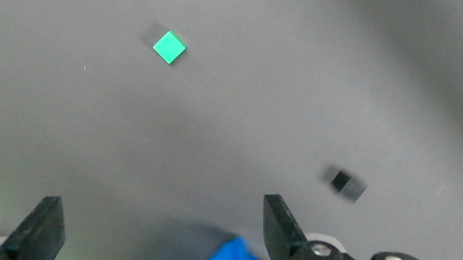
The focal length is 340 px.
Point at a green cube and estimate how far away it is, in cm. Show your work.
Pixel: (168, 47)
Edges: (160, 38), (178, 55)
Size in pixels = √((178 − 160)² + (55 − 38)²) = 25 px
Actual size ≈ 3.7 cm
Depth = focal length × actual size / size in pixels = 340 × 3.7 / 25 = 50.3 cm
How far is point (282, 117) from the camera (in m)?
0.573
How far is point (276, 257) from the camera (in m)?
0.128
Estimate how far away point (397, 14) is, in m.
0.525
